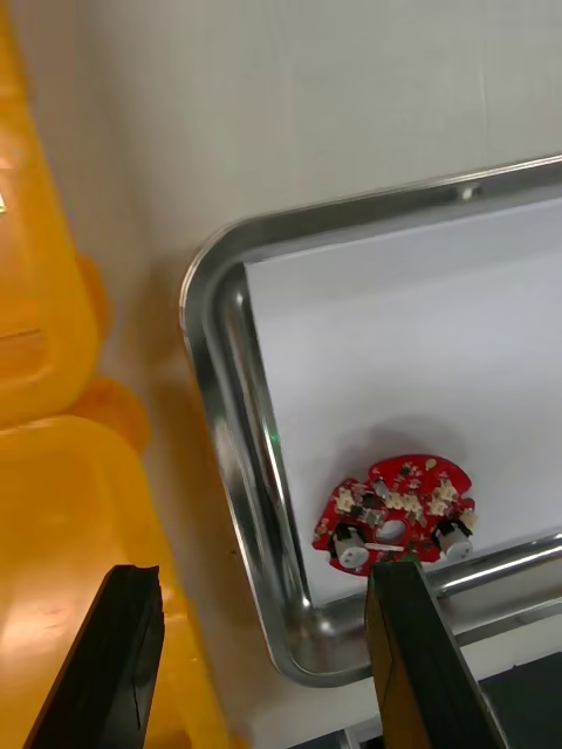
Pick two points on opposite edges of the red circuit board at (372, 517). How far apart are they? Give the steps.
Physical size ≈ 8.9 cm
Edges: (315, 529), (468, 498)
Size in the image = √((468 − 315)² + (529 − 498)²) = 156 px
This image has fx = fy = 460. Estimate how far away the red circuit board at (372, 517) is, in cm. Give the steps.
Distance = focal length × physical size / size in the image = 460 × 8.9 / 156 = 26.2 cm
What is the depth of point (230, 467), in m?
0.208
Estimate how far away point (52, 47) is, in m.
0.179
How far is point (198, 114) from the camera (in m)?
0.194
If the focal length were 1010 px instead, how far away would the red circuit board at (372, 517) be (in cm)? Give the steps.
Distance = focal length × physical size / size in the image = 1010 × 8.9 / 156 = 57.6 cm
